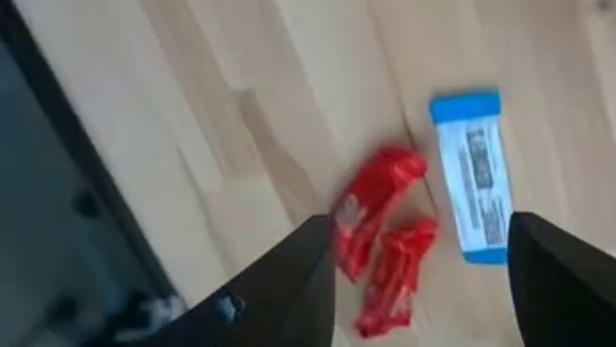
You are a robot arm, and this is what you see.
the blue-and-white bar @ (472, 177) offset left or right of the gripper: right 3.5 cm
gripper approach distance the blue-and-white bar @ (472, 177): 17.1 cm
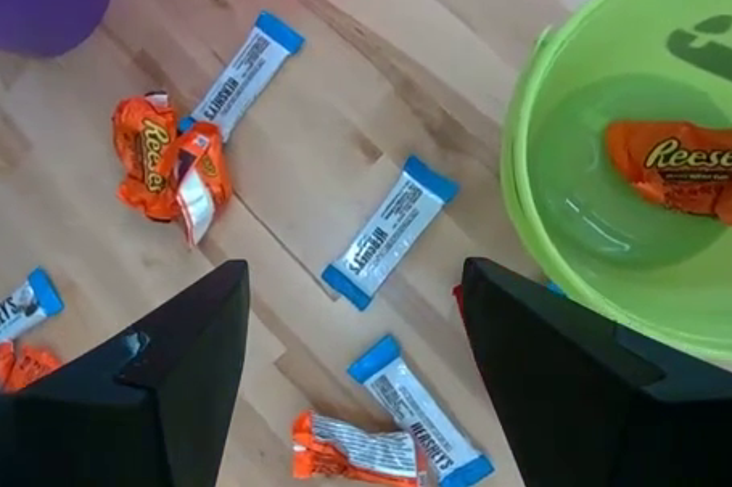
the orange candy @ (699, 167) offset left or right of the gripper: right 17.9 cm
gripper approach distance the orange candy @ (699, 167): 15.2 cm
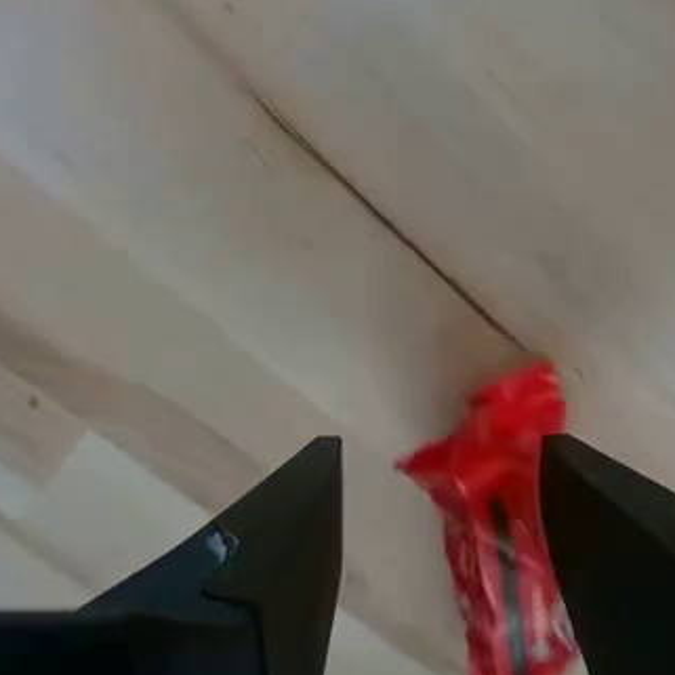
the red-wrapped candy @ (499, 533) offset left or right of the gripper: right 0.8 cm
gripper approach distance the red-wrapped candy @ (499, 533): 0.5 cm
